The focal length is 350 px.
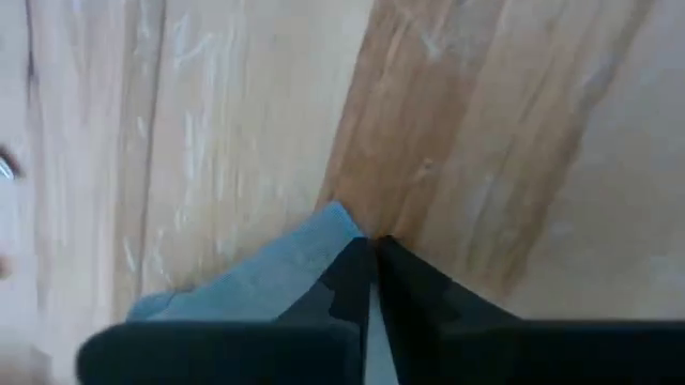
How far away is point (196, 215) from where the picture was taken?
13.3 cm

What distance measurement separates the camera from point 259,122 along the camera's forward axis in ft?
0.368

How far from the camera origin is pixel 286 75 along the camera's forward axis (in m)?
0.105

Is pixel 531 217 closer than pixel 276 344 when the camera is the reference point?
No

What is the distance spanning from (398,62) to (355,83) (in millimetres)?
13

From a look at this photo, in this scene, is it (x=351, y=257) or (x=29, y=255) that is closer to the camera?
(x=351, y=257)

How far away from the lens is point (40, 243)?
0.578 feet

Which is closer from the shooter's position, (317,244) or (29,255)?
(317,244)

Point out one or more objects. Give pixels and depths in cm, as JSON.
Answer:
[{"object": "napkin", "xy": [258, 282], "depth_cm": 12.6}]

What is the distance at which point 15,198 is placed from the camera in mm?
173

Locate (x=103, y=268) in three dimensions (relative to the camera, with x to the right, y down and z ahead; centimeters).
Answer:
(-11.5, 3.4, 16.3)

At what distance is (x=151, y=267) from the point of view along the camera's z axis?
15.0cm

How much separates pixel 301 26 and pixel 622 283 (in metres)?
0.110

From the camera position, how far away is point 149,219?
14.2cm

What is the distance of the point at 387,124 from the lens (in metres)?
0.098

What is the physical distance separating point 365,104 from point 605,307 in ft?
0.275

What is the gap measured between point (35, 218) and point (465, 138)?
0.672 feet

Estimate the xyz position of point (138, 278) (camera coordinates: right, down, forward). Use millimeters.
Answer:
(-93, 37, 155)
